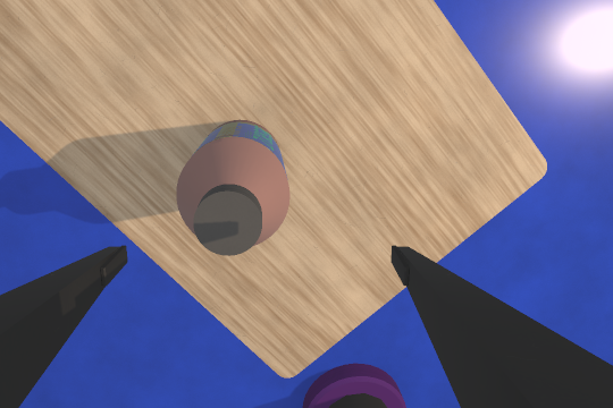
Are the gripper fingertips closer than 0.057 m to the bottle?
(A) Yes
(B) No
B
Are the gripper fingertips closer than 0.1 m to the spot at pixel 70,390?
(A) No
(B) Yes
A
